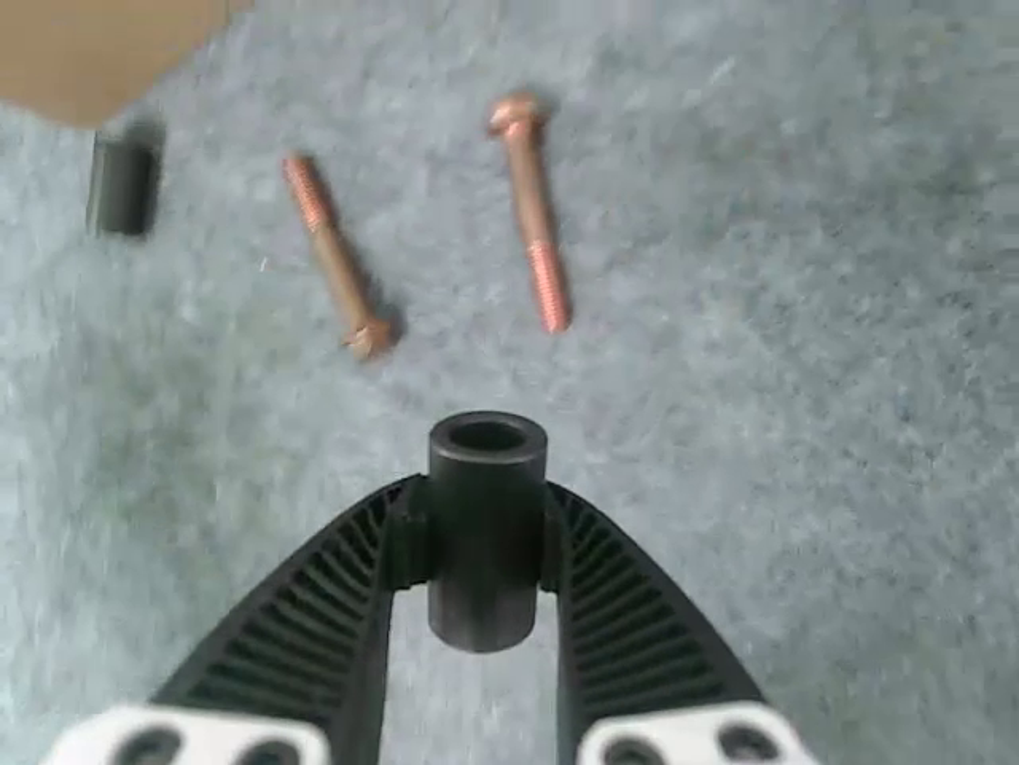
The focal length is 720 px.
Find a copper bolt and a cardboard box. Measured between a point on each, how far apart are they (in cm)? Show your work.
Copper bolt: pixel (370, 338), depth ~ 24.0 cm
Cardboard box: pixel (80, 59), depth ~ 23.6 cm
Offset across the image ~ 13.1 cm
Depth offset = 24.0 - 23.6 = 0.4 cm
Distance = sqrt(offset across the image**2 + depth offset**2) = sqrt(13.1**2 + 0.4**2) = 13.1 cm
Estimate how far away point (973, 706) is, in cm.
22.4
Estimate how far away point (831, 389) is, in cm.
22.8
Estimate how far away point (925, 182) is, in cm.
21.9
